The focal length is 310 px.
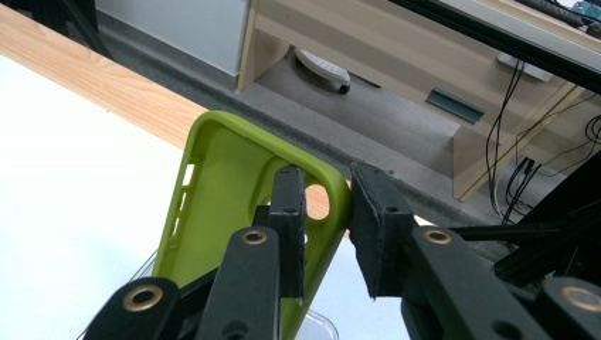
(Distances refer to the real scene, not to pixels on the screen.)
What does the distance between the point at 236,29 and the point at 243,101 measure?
1.079 feet

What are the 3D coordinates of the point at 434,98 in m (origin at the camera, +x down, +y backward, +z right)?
(-0.277, -1.197, 0.525)

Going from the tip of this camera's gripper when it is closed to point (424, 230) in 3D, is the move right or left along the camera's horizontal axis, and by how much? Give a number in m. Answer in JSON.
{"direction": "right", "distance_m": 0.020}

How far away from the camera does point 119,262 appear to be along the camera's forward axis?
0.695 feet

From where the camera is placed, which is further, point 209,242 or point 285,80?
point 285,80

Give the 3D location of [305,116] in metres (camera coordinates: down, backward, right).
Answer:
(-0.266, -1.562, 0.029)

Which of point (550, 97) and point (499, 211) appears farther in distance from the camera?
point (499, 211)

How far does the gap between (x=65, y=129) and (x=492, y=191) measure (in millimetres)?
1518

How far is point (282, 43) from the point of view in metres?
1.78

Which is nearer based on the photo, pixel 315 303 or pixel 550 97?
pixel 315 303

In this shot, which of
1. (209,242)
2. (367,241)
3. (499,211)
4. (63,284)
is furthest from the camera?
(499,211)

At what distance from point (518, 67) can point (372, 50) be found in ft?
1.61

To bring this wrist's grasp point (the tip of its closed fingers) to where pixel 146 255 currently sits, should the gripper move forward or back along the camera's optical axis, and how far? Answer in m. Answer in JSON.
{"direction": "forward", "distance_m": 0.108}

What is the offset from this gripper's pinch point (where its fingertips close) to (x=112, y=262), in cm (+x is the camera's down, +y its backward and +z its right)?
(5.8, -9.8, -13.8)

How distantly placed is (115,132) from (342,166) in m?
1.14

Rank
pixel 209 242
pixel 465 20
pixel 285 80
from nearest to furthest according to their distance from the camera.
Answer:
pixel 209 242
pixel 465 20
pixel 285 80

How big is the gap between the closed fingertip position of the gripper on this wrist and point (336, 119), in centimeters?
155.1

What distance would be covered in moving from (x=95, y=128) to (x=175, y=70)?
138.8 cm

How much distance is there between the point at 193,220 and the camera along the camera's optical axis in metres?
0.15

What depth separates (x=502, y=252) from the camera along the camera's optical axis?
1321mm

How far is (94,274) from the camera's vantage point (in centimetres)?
20.2

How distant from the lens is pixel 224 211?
136 mm

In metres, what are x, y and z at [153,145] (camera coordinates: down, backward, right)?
(-0.023, -0.296, -0.141)

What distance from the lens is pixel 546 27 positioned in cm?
94.7

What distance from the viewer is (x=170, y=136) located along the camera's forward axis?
0.34 m

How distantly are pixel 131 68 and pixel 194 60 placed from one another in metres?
0.29

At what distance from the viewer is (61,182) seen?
9.52 inches
